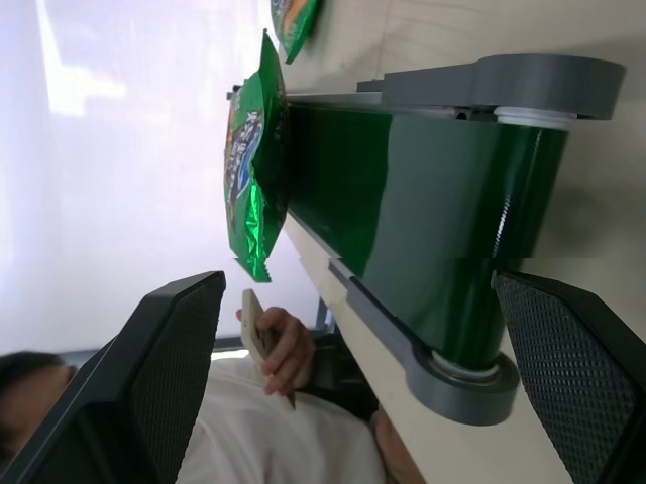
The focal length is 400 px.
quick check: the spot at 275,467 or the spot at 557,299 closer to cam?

the spot at 557,299

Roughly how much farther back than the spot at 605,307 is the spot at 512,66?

2.3 cm

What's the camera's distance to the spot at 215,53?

79.2 cm

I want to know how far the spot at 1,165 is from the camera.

77.3 cm

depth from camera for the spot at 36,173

79.4 cm

